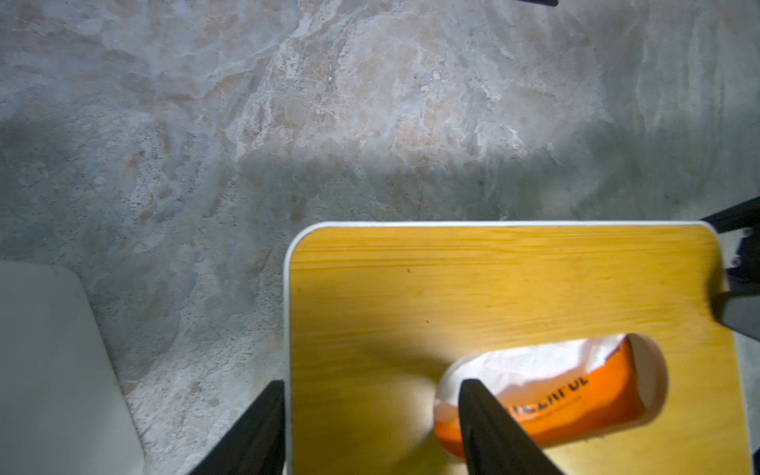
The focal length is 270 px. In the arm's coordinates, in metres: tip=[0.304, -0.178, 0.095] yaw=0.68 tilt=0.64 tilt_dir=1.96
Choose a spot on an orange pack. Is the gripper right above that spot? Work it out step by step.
Orange pack: pixel (597, 400)
Where the gripper would land: (375, 393)
Gap right in the image ~ 0.098 m
Gap up in the image ~ -0.011 m
Image right, in the arm's axes = (cos(yaw), sin(yaw)) = (cos(0.68), sin(0.68)) = (0.778, 0.629)
Image up, in the arm's axes = (-sin(yaw), cos(yaw)) = (-0.629, 0.778)
Move = gap right * image right + gap up * image up = 0.098 * (0.778, 0.629) + (-0.011) * (-0.629, 0.778) = (0.083, 0.053) m
New position = tip + move = (0.304, -0.178) + (0.083, 0.053) = (0.387, -0.125) m
Length of the move = sqrt(0.083**2 + 0.053**2) = 0.098 m
Lined up (within 0.02 m)? 0.098 >= 0.02, so no
